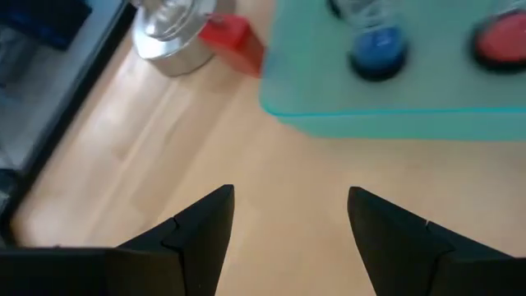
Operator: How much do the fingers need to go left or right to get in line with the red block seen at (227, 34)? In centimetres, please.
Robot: Roughly 4.3 cm left.
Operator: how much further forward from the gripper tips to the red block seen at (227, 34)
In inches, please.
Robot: Still 5.8 in.
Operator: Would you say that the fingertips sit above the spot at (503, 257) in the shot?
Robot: Yes.
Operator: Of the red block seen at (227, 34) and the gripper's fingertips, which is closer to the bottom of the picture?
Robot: The gripper's fingertips are closer to the bottom edge than the red block seen at (227, 34).
